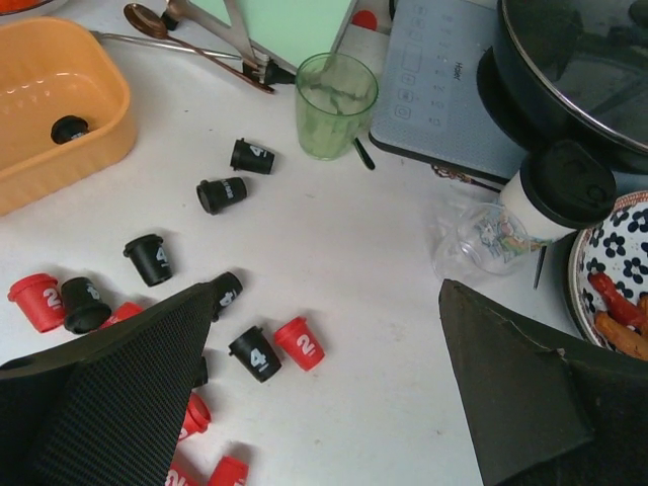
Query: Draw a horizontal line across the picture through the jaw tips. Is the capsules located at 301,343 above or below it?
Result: Below
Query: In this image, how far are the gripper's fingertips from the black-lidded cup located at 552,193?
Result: 283 mm
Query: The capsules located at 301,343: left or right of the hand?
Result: Left
